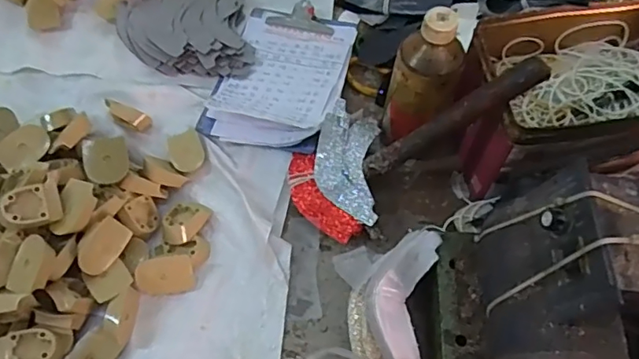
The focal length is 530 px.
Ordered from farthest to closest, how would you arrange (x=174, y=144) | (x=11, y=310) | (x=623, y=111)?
1. (x=174, y=144)
2. (x=623, y=111)
3. (x=11, y=310)

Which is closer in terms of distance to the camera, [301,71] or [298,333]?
[298,333]

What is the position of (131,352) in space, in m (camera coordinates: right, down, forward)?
(-0.191, 0.175, 0.527)

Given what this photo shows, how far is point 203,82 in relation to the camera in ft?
2.236

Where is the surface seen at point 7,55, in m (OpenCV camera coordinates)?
(-0.423, -0.168, 0.709)

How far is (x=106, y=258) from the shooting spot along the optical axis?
527 mm

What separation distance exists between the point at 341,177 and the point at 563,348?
0.283m

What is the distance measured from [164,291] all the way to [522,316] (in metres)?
0.346

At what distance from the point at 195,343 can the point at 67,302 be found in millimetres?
131

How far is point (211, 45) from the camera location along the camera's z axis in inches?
26.65

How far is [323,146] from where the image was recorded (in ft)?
1.957

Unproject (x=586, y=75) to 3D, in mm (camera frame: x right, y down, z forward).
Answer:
(267, -105, 550)

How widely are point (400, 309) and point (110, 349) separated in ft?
0.942

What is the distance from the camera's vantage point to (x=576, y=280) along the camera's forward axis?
1.174 feet

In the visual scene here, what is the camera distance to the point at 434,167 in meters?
0.629

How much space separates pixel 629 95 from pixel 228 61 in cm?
44.7

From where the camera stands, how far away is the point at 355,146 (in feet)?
1.943

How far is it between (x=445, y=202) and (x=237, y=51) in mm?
320

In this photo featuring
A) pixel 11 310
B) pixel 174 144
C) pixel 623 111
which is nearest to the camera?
pixel 11 310

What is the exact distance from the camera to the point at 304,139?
0.602m

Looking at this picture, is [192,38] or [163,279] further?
[192,38]

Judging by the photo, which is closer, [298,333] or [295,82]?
[298,333]

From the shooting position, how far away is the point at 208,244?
22.80 inches
